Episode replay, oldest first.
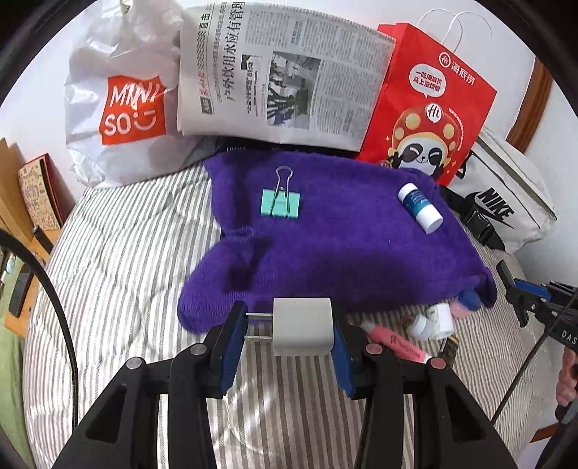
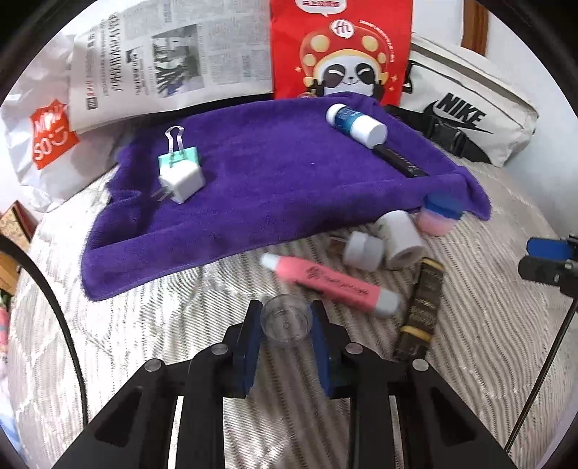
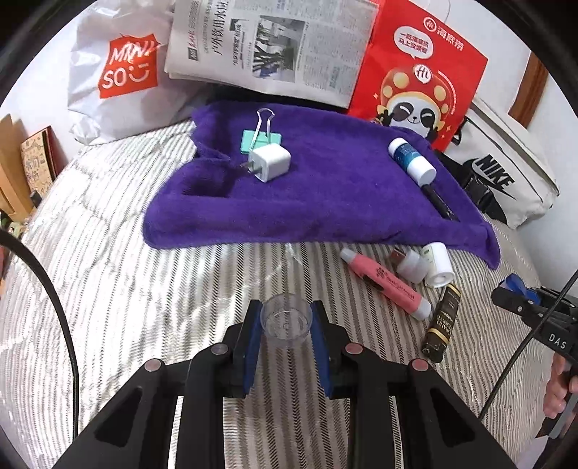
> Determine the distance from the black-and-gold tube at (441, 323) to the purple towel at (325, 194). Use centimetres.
about 15.5 cm
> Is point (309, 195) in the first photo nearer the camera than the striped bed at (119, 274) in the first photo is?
no
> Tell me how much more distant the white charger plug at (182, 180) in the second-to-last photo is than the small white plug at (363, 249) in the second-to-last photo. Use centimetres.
about 3.6 cm
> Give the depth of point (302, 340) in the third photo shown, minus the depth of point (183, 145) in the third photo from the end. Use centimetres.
-12.5 cm
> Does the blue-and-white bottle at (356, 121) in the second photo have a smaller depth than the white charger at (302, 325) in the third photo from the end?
no
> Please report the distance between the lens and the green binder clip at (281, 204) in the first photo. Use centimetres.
about 24.0 cm
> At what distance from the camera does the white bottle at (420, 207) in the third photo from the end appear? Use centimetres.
about 26.9 cm
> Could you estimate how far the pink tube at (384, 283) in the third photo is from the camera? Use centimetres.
about 15.1 cm
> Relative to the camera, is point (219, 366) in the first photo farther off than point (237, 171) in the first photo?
no
